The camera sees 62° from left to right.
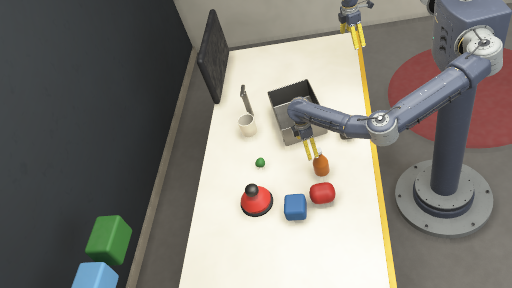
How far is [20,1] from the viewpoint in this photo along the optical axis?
6.532 ft

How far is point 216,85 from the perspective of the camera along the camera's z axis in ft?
7.735

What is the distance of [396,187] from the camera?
2.652m

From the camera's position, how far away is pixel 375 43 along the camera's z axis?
3.683 metres

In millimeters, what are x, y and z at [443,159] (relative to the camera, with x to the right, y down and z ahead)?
(975, 81, 2210)

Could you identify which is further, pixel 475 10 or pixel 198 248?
pixel 198 248

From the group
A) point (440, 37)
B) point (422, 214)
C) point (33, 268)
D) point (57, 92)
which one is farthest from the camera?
point (422, 214)

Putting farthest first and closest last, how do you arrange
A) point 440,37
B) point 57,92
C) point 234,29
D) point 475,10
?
point 234,29, point 57,92, point 440,37, point 475,10

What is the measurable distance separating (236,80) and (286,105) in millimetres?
411

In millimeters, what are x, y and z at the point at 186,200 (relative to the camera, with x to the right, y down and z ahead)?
(-498, 405, 3043)

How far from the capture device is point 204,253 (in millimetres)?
1797

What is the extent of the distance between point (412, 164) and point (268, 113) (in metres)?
1.135

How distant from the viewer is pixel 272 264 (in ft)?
5.546

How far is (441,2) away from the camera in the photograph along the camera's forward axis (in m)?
1.610

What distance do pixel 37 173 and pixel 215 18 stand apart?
4.154 feet

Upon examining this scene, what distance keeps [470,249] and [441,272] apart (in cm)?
21.6

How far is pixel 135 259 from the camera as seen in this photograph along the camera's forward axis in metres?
2.722

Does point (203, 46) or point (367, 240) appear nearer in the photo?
point (367, 240)

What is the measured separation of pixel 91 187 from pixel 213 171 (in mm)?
775

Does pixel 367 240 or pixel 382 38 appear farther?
pixel 382 38

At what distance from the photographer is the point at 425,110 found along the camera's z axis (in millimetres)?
1451

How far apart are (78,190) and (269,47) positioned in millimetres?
1389

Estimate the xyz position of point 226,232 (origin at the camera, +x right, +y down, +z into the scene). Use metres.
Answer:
(-0.128, 0.383, 1.839)
